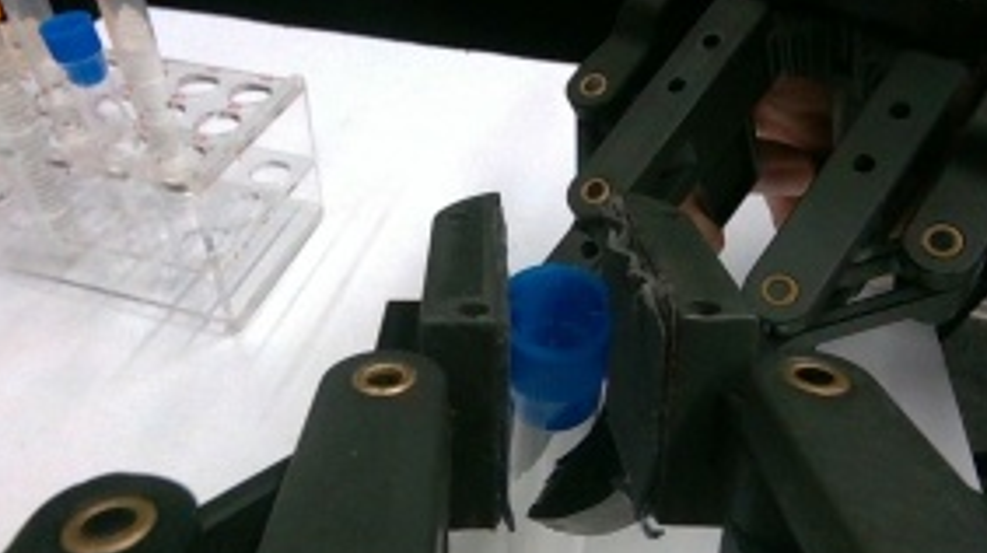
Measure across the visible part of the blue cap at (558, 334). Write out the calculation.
Physical size ≈ 2.1 cm
Endpoints: (558, 264), (558, 428)
Size in pixels = 428 − 264 = 164 px
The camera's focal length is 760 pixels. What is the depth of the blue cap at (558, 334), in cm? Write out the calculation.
Distance = focal length × physical size ÷ size in pixels = 760 × 2.1 ÷ 164 = 9.7 cm
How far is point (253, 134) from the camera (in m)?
0.281
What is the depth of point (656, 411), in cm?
7.9
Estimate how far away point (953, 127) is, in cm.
11.6
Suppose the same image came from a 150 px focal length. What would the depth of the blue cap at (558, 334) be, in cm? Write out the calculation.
Distance = focal length × physical size ÷ size in pixels = 150 × 2.1 ÷ 164 = 1.9 cm
